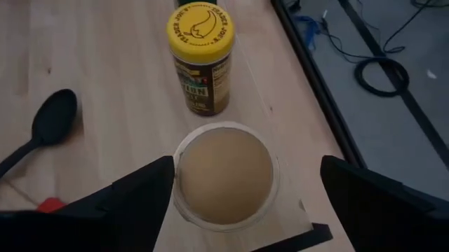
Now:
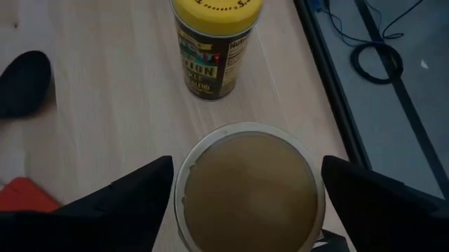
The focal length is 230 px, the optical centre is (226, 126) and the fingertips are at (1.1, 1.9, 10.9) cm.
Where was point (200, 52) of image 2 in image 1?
[192, 77]
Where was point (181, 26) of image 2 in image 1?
[176, 60]
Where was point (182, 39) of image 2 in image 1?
[178, 69]
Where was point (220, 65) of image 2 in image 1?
[209, 86]
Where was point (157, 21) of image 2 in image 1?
[161, 56]
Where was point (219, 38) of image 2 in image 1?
[204, 65]
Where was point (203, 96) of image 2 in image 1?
[201, 113]
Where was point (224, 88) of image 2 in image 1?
[218, 105]
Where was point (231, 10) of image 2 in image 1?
[209, 45]
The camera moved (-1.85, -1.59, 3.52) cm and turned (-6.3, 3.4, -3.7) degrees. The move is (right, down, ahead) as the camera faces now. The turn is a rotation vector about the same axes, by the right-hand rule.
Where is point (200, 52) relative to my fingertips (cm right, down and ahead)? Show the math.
Match in image 1: (192, 77)
Lens distortion: small
Corrected for the turn = (192, 77) rotated by (6.3, -3.4, 3.7) degrees = (181, 46)
Disparity in x = 181 − 200 = -19 px
Pixels from centre = 181 − 226 = -45 px
Depth = (focal length × move right − pixels from centre × move ahead) / disparity = (230 × (-1.85) − (-45) × 3.52) / (-19) = (-425.5 − (-158.4)) / (-19) = -267.1 / (-19) = 14.1 cm
Right of the camera = (x − centre x) × depth / focal length = (200 − 226) × 14.1 / 230 = -1.6 cm
Down from the camera = (y − centre y) × depth / focal length = (52 − 126) × 14.1 / 230 = -4.5 cm
From the fingertips = (right, down, depth) − fingertips = (-1.6, -4.5, 14.1) − (1.1, 1.9, 10.9) = (-2.7, -6.4, 3.2) cm
Would closing now pinch that exact spot? no
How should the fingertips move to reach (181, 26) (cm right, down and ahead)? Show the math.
Match in image 1: (176, 60)
Lens distortion: small
Corrected for the turn = (176, 60) rotated by (6.3, -3.4, 3.7) degrees = (165, 27)
Disparity in x = 165 − 181 = -16 px
Pixels from centre = 165 − 226 = -61 px
Depth = (focal length × move right − pixels from centre × move ahead) / disparity = (230 × (-1.85) − (-61) × 3.52) / (-16) = (-425.5 − (-214.72)) / (-16) = -210.78 / (-16) = 13.2 cm
Right of the camera = (x − centre x) × depth / focal length = (181 − 226) × 13.2 / 230 = -2.6 cm
Down from the camera = (y − centre y) × depth / focal length = (26 − 126) × 13.2 / 230 = -5.7 cm
From the fingertips = (right, down, depth) − fingertips = (-2.6, -5.7, 13.2) − (1.1, 1.9, 10.9) = (-3.7, -7.6, 2.3) cm
Would closing now pinch that exact spot? no
